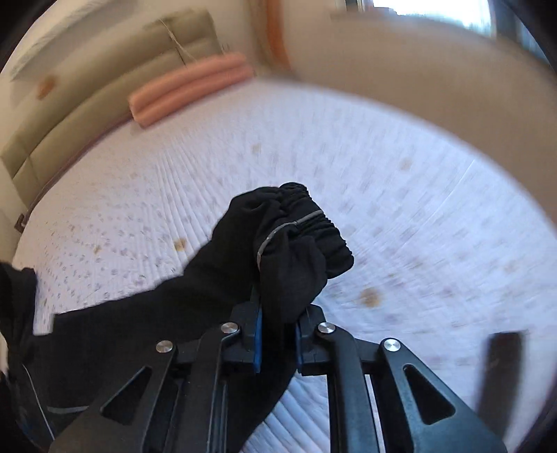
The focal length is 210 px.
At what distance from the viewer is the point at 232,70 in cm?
83.0

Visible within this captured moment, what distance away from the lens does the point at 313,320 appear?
0.292ft

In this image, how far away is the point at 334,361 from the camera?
0.06 metres

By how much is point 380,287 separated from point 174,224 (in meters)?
0.30

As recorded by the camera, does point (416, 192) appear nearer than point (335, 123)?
Yes

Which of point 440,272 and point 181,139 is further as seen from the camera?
point 181,139

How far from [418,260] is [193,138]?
0.58m

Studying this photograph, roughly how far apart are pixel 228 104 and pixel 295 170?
53.0 cm

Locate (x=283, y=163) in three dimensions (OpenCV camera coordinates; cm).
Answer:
(1.1, -12.4, 37.0)

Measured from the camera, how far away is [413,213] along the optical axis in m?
0.26

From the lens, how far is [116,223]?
1.141 feet

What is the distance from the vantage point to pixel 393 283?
20.7 centimetres

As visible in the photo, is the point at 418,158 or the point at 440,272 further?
the point at 418,158

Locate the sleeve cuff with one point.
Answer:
[306,223]

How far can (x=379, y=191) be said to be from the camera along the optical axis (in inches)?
11.66

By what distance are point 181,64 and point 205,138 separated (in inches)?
44.67

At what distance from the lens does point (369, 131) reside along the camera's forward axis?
16.43 inches

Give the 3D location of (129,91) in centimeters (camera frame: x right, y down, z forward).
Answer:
(-95.8, -91.4, 90.2)
